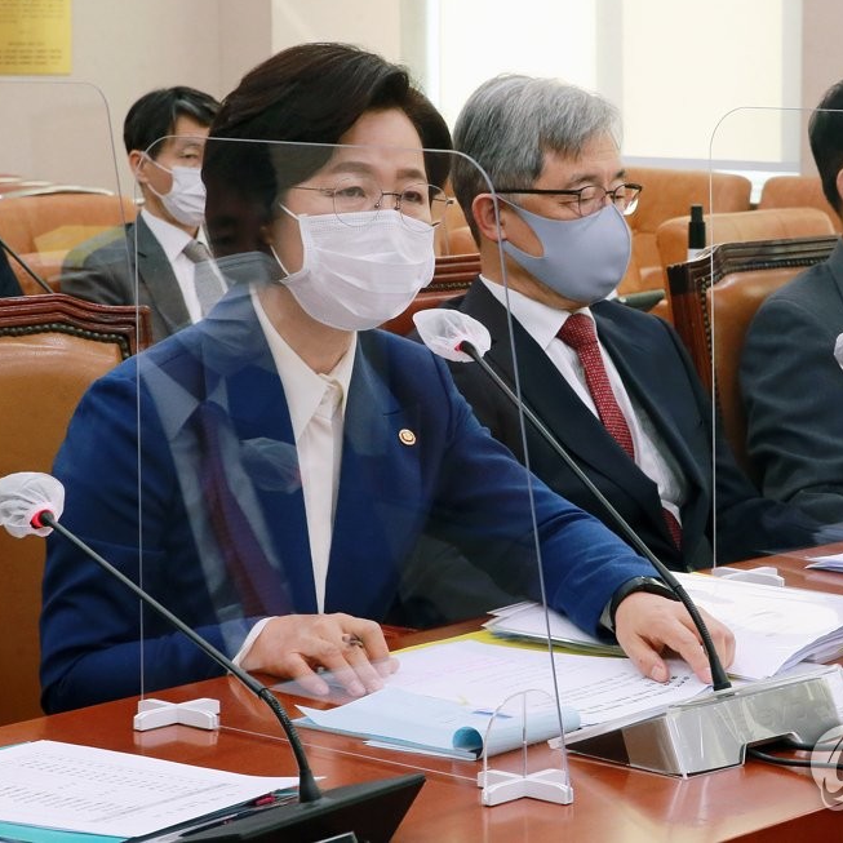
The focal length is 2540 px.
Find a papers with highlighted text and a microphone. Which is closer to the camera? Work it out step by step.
Papers with highlighted text: at (750, 621), depth ≈ 228.1 cm
Microphone: at (695, 718), depth ≈ 194.0 cm
Depths: 194.0 < 228.1
Answer: microphone
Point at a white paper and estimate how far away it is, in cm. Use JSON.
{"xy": [535, 673], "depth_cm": 202.4}
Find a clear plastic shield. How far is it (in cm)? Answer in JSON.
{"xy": [322, 477], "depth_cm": 199.1}
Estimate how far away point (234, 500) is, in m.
2.00
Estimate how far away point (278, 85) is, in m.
2.19
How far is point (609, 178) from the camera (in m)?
2.94
